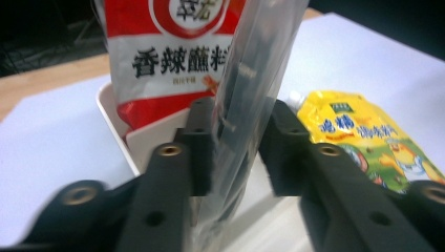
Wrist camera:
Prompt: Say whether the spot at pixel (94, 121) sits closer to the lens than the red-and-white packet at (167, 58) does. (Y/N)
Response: N

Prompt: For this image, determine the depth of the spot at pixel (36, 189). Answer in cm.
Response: 22.7 cm

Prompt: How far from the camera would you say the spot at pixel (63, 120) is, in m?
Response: 0.293 m

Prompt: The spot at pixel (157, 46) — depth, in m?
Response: 0.195 m

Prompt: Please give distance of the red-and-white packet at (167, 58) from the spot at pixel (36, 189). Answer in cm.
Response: 18.7 cm

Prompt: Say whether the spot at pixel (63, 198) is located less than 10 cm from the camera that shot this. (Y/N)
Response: Y

